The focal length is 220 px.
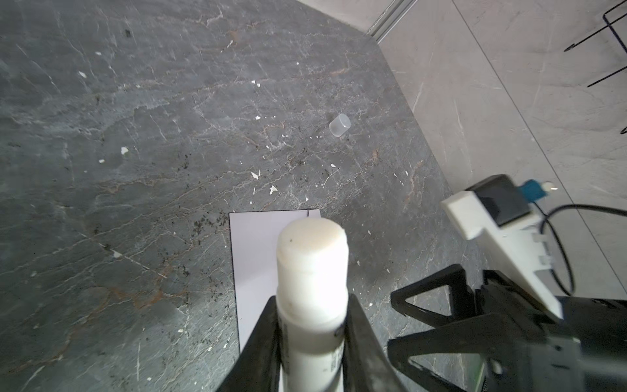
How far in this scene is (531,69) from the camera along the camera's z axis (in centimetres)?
46.6

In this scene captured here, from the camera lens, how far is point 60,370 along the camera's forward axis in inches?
4.90

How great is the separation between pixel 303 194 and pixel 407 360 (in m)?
0.177

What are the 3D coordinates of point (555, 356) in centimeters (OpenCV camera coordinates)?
(13.5, 8.9, 12.1)

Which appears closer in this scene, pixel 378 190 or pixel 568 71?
pixel 378 190

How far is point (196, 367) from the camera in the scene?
0.517 ft

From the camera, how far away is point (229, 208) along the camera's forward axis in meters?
0.213

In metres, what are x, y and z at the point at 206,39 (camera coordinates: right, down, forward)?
(-0.132, -0.170, 0.272)

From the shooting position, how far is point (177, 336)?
15.8cm

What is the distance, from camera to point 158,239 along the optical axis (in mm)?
172

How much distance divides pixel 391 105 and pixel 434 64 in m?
0.196

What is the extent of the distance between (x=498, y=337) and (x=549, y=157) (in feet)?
1.794

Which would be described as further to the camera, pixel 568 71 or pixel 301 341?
pixel 568 71

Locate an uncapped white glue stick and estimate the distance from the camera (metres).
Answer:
[312, 268], 0.062 metres

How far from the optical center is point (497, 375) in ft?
0.419

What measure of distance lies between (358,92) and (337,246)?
1.469ft

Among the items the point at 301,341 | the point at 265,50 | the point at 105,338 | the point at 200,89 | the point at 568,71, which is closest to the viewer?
the point at 301,341

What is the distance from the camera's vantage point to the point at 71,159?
0.159 meters
